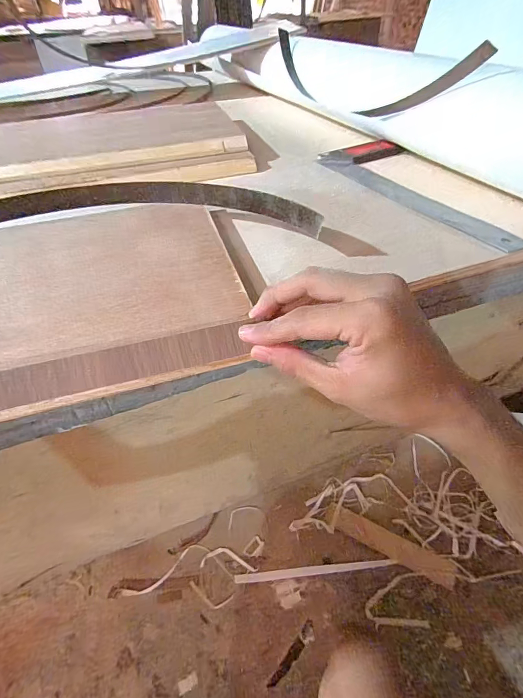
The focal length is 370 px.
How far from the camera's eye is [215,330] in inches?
9.46

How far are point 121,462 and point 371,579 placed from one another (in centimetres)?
64.4

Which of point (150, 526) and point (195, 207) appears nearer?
point (195, 207)

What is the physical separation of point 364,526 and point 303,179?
86.1 cm

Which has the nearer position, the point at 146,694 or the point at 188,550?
the point at 146,694

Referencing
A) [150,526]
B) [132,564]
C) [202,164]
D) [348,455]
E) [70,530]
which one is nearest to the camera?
[202,164]

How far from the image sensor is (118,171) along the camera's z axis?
474 millimetres

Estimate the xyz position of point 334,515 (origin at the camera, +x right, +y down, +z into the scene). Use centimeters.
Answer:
(19.3, 43.9, 96.7)

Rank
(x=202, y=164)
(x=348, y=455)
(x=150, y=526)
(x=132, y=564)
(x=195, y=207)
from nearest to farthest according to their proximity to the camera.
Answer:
(x=195, y=207)
(x=202, y=164)
(x=150, y=526)
(x=132, y=564)
(x=348, y=455)

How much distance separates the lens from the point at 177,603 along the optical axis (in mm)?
847

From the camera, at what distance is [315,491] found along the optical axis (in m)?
1.00

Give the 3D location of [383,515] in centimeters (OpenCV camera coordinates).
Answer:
(32.1, 43.9, 96.4)

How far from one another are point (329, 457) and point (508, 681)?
55.2 centimetres

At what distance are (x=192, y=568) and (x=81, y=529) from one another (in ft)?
1.01

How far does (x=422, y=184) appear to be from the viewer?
466mm

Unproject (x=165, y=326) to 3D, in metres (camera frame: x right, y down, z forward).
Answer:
(-0.066, -0.015, 0.251)

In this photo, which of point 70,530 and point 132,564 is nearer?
point 70,530

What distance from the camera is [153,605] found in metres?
0.85

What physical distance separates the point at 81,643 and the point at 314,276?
1.01m

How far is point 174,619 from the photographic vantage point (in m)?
0.83

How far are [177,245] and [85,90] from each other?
0.91 metres

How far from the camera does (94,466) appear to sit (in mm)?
664

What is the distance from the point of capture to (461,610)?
31.78 inches
